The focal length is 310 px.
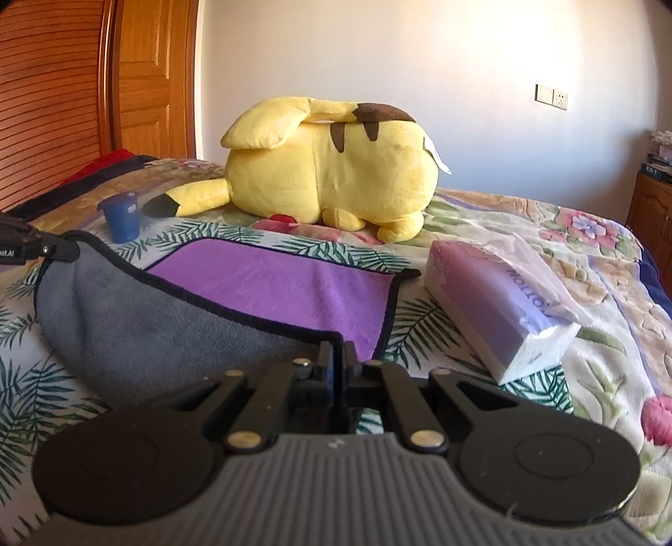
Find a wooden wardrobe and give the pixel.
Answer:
(50, 105)

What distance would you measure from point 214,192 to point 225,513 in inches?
20.61

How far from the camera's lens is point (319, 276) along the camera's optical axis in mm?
325

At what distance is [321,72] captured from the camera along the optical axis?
1.28m

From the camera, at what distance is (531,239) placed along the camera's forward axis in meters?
0.52

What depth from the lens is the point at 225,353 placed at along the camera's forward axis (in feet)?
0.52

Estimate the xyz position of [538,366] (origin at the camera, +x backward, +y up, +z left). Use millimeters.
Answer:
(-213, -77, -168)

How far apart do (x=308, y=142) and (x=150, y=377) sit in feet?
1.42

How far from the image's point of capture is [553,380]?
21.1 cm

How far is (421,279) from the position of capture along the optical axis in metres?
0.34

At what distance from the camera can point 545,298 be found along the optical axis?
0.21 m

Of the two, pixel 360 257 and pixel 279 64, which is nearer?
pixel 360 257

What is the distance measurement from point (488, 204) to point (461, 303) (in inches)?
18.78

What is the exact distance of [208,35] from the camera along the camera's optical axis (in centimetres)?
128.9

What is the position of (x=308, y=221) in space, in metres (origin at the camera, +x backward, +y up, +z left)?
(-0.507, 0.088, 0.047)

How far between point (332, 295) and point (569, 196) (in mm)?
1463

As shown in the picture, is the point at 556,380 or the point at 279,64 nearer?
the point at 556,380
